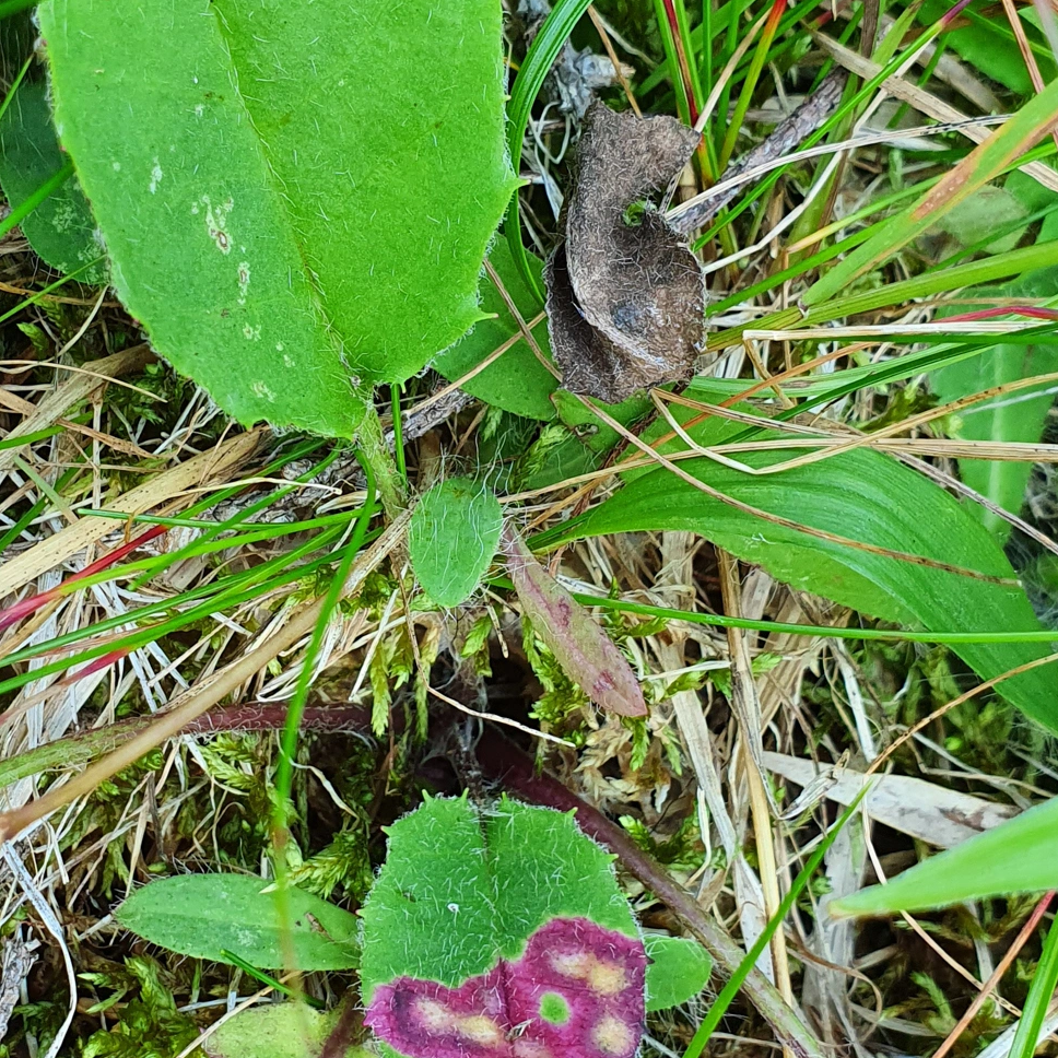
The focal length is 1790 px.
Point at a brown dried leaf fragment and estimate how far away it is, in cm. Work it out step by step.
Location: (625, 262)
Endpoints: (619, 398), (630, 116)
Size in the image = sqrt((630 - 619)^2 + (398 - 116)^2) = 282 px
Real size: about 2.3 cm
Depth = focal length * real size / size in the image = 1790 * 2.3 / 282 = 14.6 cm
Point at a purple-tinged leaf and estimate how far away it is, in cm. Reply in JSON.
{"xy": [503, 992], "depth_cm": 14.9}
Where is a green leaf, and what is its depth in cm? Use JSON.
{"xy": [267, 24], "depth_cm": 12.5}
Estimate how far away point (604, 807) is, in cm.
16.7
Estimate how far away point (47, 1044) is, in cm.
15.9
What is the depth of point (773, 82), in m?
0.169
